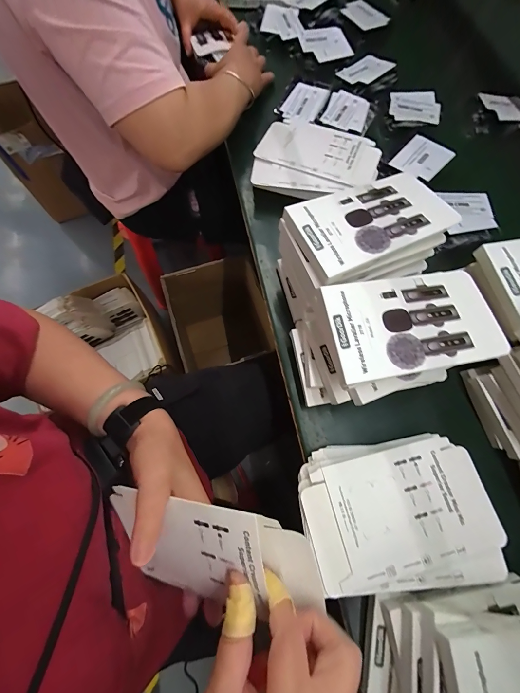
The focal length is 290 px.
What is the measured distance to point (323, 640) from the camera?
7.23 inches

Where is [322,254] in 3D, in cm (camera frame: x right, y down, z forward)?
(6.5, -9.5, 29.7)

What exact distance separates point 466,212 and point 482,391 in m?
0.288

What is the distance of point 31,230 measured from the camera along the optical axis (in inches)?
61.44

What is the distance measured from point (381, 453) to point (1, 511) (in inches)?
13.22

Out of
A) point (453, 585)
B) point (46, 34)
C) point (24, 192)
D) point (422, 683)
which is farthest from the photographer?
point (24, 192)

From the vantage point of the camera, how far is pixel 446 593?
0.968ft

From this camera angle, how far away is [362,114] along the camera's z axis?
1.689 feet

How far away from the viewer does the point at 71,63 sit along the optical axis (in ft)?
1.165

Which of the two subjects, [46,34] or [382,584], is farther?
[46,34]

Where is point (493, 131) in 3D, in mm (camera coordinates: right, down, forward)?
(457, -420, 558)

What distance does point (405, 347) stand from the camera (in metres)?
0.271

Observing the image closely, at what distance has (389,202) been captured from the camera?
322 mm

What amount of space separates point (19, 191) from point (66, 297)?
1017 mm

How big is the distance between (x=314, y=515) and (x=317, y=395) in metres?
0.132

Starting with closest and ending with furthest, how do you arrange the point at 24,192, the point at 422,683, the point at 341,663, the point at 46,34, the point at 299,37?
the point at 341,663, the point at 422,683, the point at 46,34, the point at 299,37, the point at 24,192

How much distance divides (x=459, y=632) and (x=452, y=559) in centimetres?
6.5

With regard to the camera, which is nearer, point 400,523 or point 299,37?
point 400,523

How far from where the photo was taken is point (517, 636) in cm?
23.4

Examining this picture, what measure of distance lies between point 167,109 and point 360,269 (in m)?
0.354

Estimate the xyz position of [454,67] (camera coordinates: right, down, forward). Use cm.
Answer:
(58.9, -84.8, 86.7)

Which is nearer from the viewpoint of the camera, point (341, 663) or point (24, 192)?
point (341, 663)

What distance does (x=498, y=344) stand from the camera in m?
0.275
